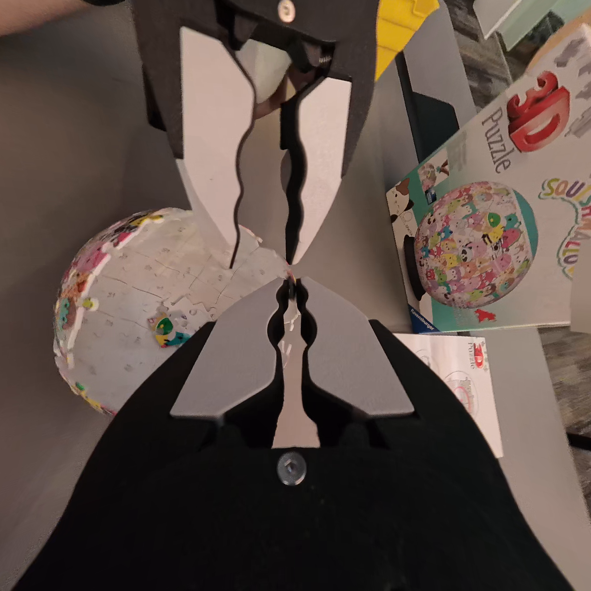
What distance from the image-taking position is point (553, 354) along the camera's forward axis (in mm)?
1595

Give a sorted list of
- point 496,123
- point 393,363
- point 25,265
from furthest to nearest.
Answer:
point 496,123, point 25,265, point 393,363

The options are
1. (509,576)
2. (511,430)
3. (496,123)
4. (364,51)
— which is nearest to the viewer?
(509,576)

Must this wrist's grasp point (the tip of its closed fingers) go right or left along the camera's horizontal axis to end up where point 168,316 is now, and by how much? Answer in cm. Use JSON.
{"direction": "left", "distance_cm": 6.0}

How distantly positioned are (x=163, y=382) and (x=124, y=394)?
5.3 cm

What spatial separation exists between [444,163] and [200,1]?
258 millimetres

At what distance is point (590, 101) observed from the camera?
161 mm

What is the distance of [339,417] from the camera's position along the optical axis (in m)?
0.067

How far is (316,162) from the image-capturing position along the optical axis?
124 mm

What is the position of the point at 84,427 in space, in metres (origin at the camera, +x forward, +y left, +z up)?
(0.181, 0.154, -0.096)

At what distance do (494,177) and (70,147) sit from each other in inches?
14.55

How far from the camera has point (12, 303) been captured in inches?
7.13

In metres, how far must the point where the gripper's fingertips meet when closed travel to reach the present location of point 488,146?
0.223

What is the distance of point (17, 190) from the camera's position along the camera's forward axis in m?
0.196

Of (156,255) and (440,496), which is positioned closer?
(440,496)

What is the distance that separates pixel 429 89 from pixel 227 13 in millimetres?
489

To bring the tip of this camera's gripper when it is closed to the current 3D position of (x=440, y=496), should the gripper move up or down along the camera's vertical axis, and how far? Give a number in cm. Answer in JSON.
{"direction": "down", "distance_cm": 4.4}

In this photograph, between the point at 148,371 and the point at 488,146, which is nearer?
the point at 148,371

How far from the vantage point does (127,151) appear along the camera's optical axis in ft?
0.760

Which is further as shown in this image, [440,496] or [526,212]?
[526,212]

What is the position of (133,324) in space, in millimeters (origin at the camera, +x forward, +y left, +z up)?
(110, 72, -13)

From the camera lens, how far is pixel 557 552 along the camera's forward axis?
316mm

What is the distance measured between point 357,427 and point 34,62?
378 mm

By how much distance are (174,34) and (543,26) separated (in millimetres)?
4281

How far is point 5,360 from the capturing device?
17.4 cm

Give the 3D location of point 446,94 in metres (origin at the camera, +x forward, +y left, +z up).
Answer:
(0.443, -0.270, 0.359)

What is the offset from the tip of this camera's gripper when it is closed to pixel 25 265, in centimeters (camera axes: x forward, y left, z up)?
(4.3, 20.4, 1.6)
